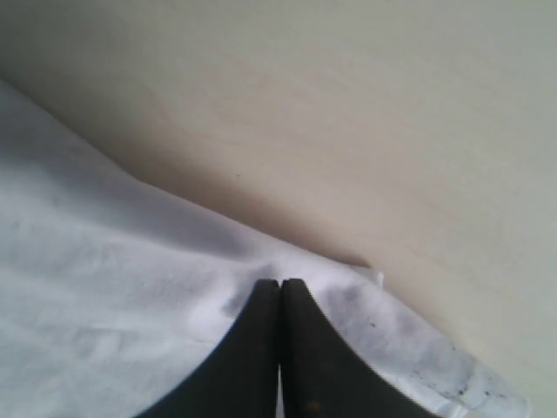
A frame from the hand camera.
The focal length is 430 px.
depth of pixel (383,163) ... 15.9cm.
real distance pixel (138,385) to pixel (197,203) ... 8.2cm.
camera depth of pixel (288,67) ... 15.6cm.
farther of pixel (177,14) and pixel (138,385) ... Pixel (138,385).
spatial distance pixel (319,129) to pixel (214,233) ... 5.7cm.
sensor-to-pixel (214,233) distance ... 16.5cm.
pixel (197,203) depth ... 17.7cm.
